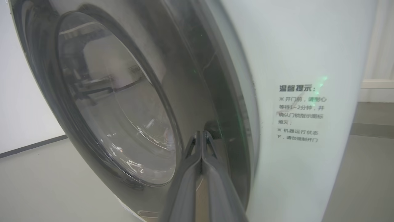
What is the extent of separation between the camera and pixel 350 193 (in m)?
0.479

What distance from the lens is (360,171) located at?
0.537 metres

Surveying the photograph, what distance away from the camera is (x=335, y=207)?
45.8 centimetres
